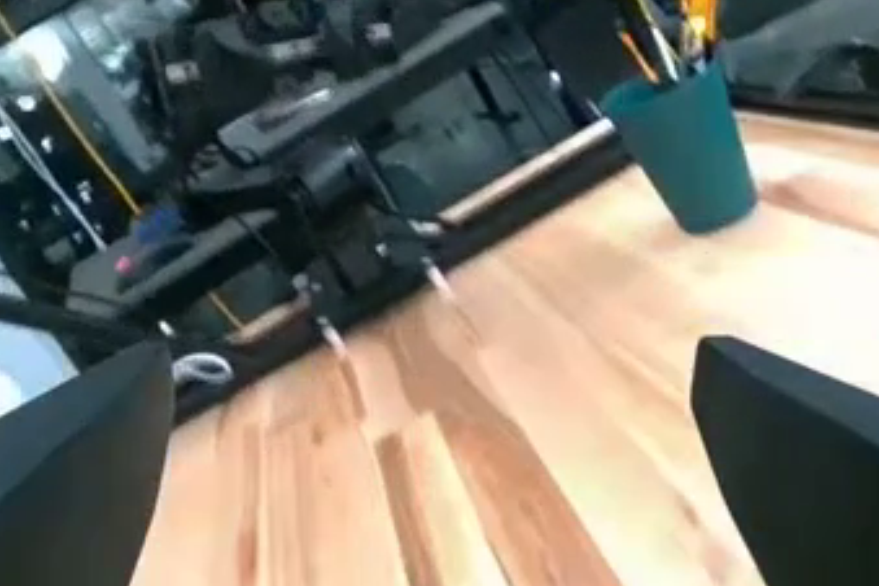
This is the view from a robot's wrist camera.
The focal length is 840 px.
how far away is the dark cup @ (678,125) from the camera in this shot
Somewhere near 542 millimetres.
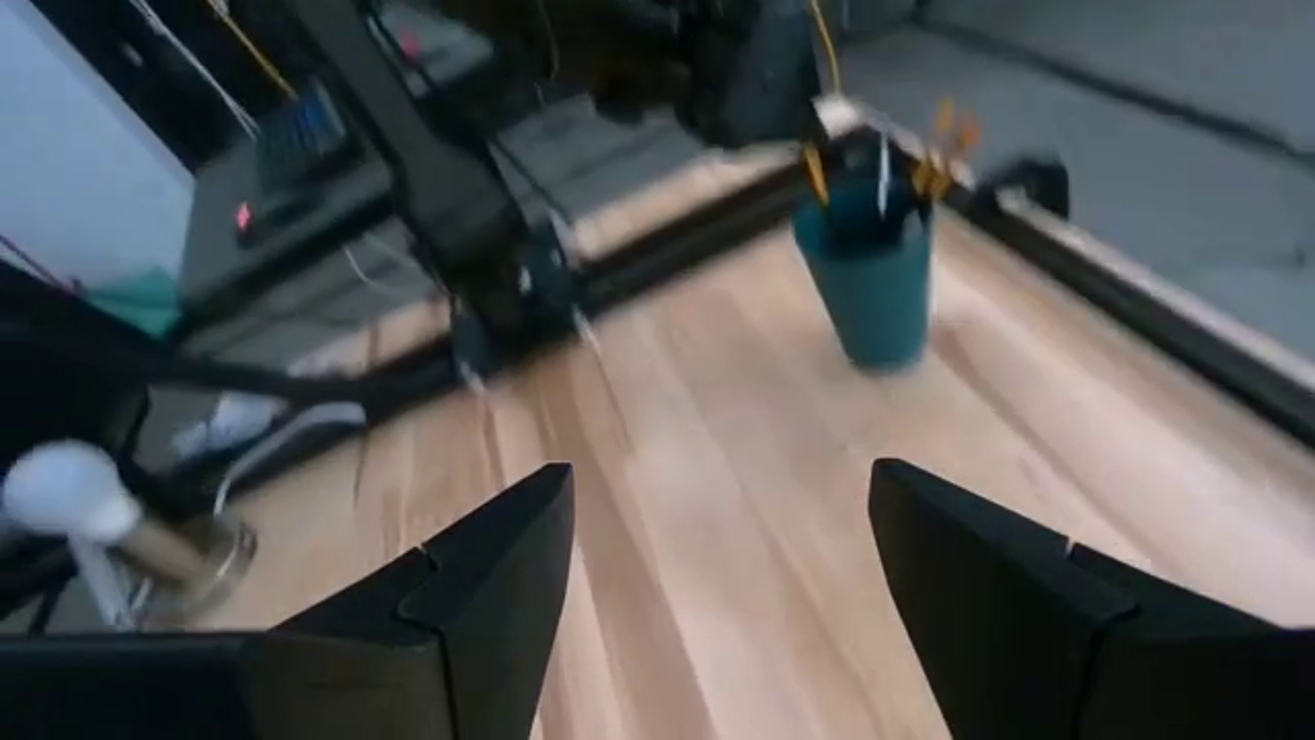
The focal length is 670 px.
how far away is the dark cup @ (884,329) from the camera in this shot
Somewhere near 413 millimetres.
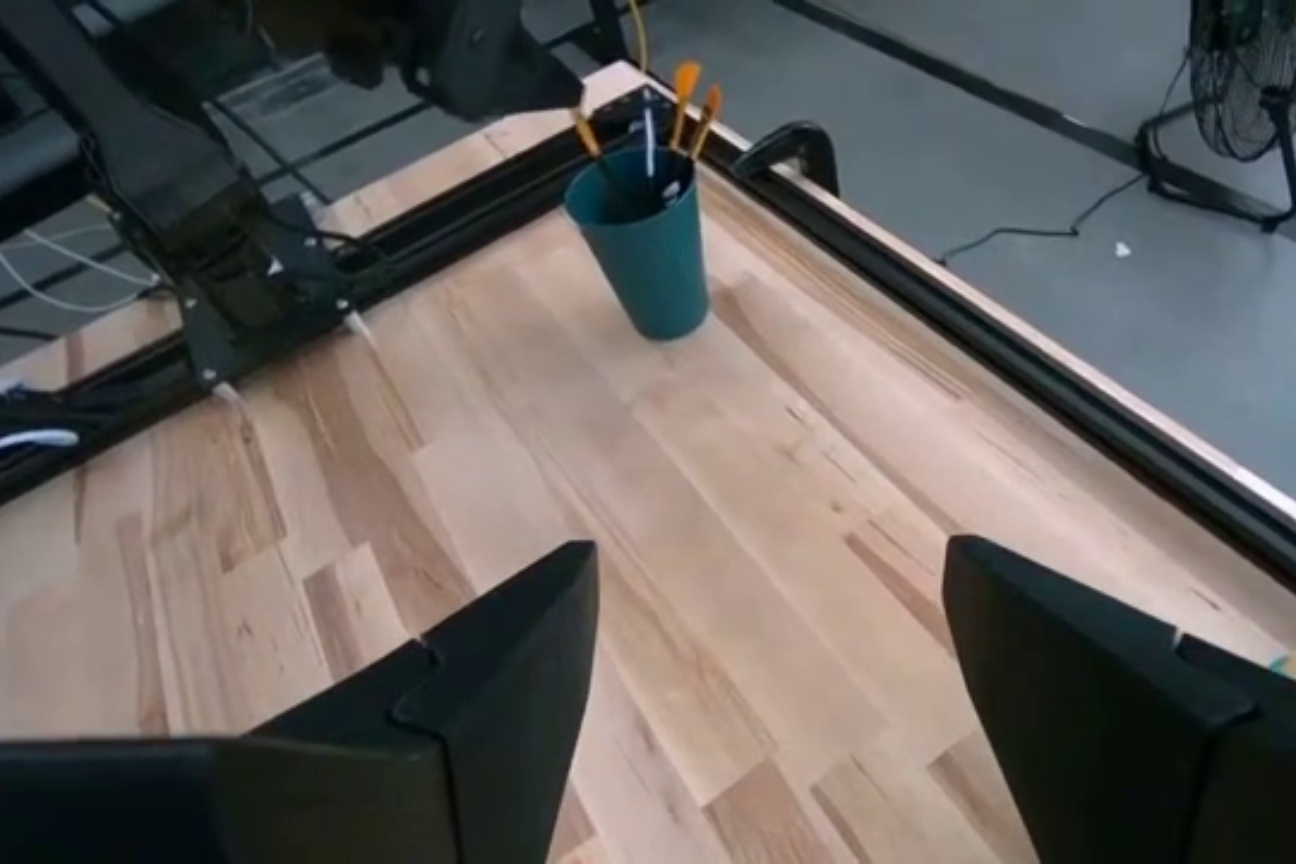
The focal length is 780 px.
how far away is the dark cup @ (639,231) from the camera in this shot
Somewhere near 452 millimetres.
